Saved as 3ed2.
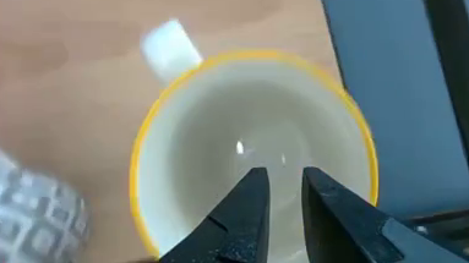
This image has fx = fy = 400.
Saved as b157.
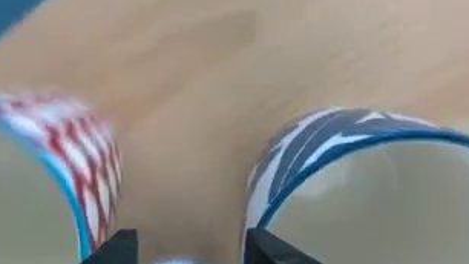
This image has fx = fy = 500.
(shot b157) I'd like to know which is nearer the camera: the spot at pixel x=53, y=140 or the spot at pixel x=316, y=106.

The spot at pixel x=53, y=140

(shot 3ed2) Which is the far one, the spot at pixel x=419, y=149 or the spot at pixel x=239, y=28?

The spot at pixel x=419, y=149

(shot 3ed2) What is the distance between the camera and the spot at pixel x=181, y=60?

245 millimetres

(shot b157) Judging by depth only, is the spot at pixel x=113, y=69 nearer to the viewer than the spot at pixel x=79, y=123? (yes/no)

No

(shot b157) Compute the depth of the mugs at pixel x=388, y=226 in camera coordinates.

226 millimetres

